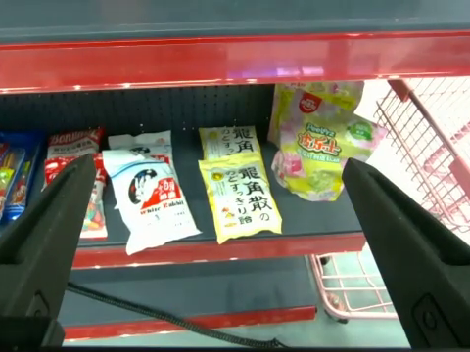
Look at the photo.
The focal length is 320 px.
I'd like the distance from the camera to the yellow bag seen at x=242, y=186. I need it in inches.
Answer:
24.5in
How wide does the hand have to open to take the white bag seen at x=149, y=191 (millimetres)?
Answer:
119mm
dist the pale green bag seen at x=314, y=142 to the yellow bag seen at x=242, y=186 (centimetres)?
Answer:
15.5cm
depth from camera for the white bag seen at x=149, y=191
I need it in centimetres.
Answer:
58.0cm
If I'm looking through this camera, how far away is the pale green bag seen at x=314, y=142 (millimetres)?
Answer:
556mm
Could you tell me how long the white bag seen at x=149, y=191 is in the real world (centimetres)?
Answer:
17.6cm
